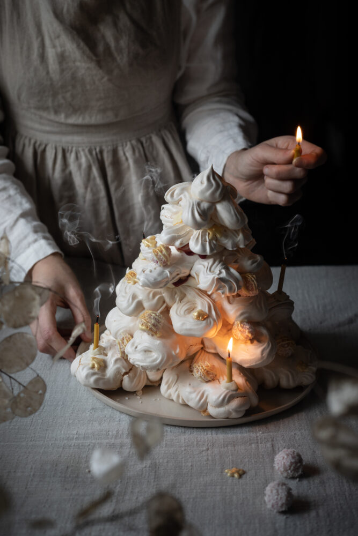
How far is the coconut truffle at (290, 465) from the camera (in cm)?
68.7
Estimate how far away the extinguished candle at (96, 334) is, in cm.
83.3
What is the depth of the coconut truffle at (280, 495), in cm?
63.6
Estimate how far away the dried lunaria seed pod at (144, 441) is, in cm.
45.4
